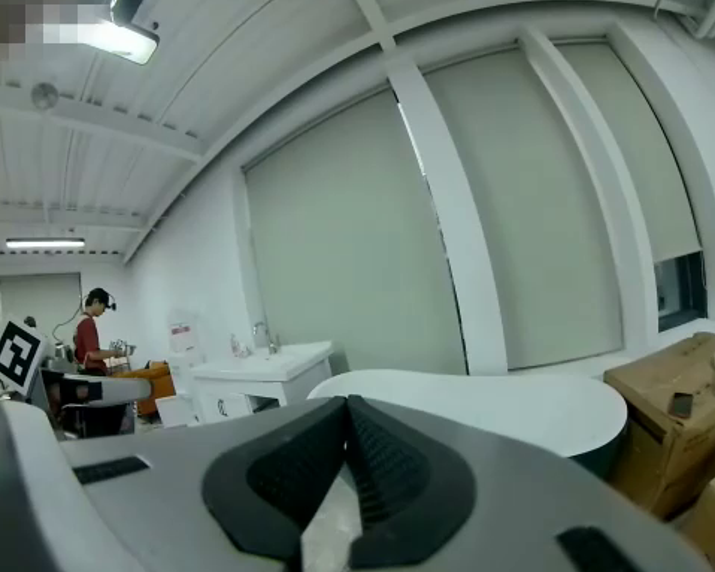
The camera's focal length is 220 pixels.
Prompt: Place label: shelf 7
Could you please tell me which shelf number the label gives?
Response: The label gives shelf number 7.

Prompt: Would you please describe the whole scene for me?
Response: The photo shows a bright white room with tall windows covered by pale blinds, seen past a gripper with dark fingers. A white washbasin and a smooth, rounded white surface stand near the windows, with cardboard boxes to the right. In the background on the left, someone in a dark red top and a headset stands near some equipment.

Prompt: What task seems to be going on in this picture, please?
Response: The gripper seems to be holding a pale, translucent item in a mock bathroom area, though the exact task isn't clear.

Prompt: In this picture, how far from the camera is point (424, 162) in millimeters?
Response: 1159 mm

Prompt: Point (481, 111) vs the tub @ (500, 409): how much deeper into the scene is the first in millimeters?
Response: 202 mm

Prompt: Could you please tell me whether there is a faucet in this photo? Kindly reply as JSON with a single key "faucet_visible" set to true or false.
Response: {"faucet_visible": true}

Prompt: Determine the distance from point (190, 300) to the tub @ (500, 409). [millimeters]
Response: 2868 mm

